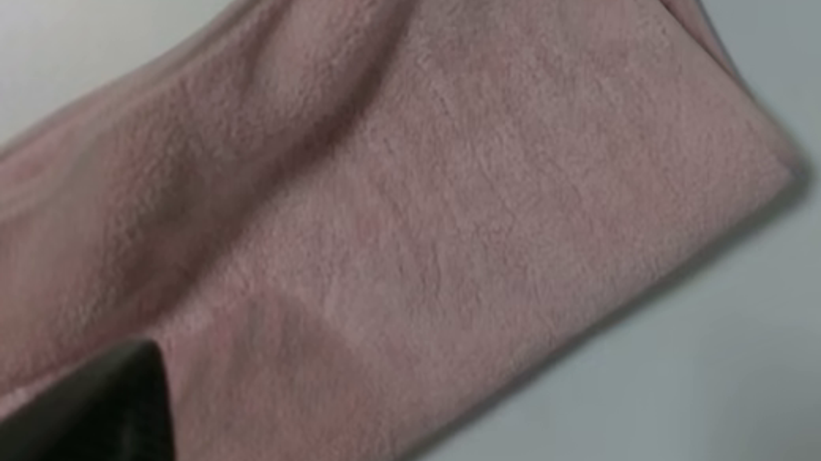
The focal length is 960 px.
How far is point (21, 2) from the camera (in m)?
0.357
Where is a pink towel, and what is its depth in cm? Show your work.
Position in the image: (468, 120)
Opposite edges: (225, 13), (488, 395)
Apparent size = √((488 - 225)² + (395 - 13)²) = 464 px
Actual size ≈ 16.6 cm
Distance = focal length · actual size / apparent size = 960 · 16.6 / 464 = 34.3 cm
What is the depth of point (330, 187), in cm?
34.5
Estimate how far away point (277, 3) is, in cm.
30.9
